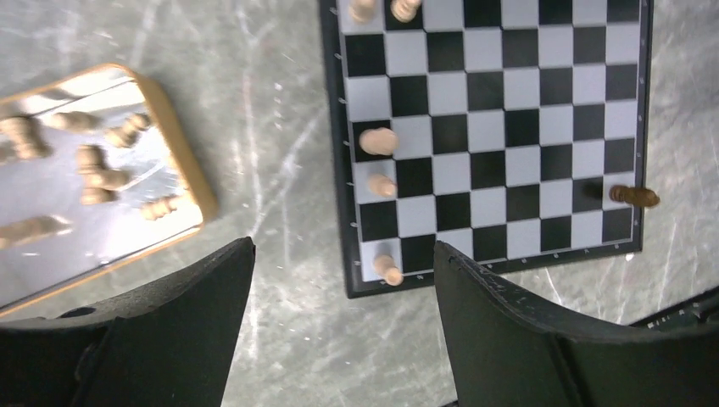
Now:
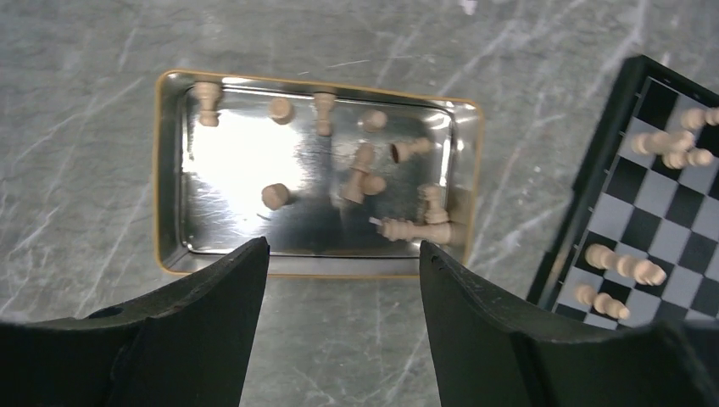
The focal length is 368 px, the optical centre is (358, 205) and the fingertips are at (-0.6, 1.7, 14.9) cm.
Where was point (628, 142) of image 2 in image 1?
[344, 16]
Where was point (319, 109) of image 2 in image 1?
[10, 136]
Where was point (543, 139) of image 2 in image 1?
[267, 55]
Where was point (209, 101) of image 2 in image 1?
out of view
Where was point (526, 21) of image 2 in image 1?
out of view
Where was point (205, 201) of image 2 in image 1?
out of view
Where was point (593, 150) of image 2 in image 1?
[325, 40]
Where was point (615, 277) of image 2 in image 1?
[407, 154]
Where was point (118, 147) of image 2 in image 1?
out of view
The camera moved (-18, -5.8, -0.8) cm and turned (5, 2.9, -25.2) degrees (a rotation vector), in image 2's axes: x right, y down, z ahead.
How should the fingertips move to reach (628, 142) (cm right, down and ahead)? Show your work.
Match in image 1: (344, 16)
Lens distortion: small
Corrected for the turn = (344, 16) rotated by (-5, -2.9, 25.2) degrees = (399, 62)
Disparity in x = 399 − 628 = -229 px
Pixels from centre = 399 − 358 = 41 px
Depth = (focal length × move right − pixels from centre × move ahead) / disparity = (368 × (-18) − 41 × (-0.8)) / (-229) = (-6624 − (-32.8)) / (-229) = -6591.2 / (-229) = 28.8 cm
Right of the camera ≈ 21.5 cm
Down from the camera ≈ -5.1 cm
From the fingertips = (right, down, depth) − fingertips = (21.5, -5.1, 28.8) − (-0.6, 1.7, 14.9) = (22.1, -6.8, 13.9) cm
Between the fingers? no
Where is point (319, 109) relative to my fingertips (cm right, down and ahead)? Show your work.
Match in image 1: (10, 136)
Lens distortion: small
Corrected for the turn = (10, 136) rotated by (-5, -2.9, 25.2) degrees = (43, 18)
Disparity in x = 43 − 319 = -276 px
Pixels from centre = 43 − 358 = -315 px
Depth = (focal length × move right − pixels from centre × move ahead) / disparity = (368 × (-18) − (-315) × (-0.8)) / (-276) = (-6624 − 252) / (-276) = -6876 / (-276) = 24.9 cm
Right of the camera = (x − centre x) × depth / focal length = (319 − 358) × 24.9 / 368 = -2.6 cm
Down from the camera = (y − centre y) × depth / focal length = (109 − 205) × 24.9 / 368 = -6.5 cm
From the fingertips = (right, down, depth) − fingertips = (-2.6, -6.5, 24.9) − (-0.6, 1.7, 14.9) = (-2.0, -8.2, 10.0) cm
Between the fingers? no
